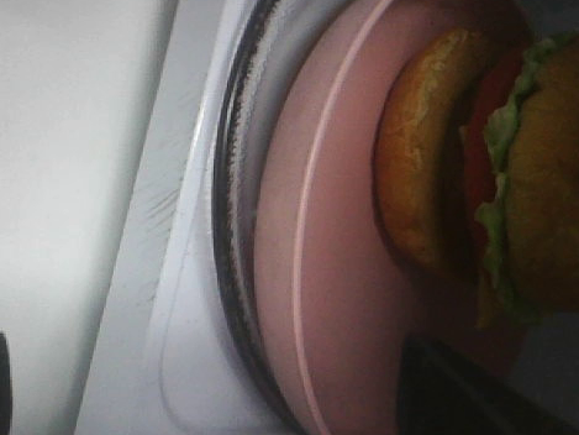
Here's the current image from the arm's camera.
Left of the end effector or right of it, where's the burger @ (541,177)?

right

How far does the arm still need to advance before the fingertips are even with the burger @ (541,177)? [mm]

109

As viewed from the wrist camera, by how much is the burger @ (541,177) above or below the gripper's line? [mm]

up by 5

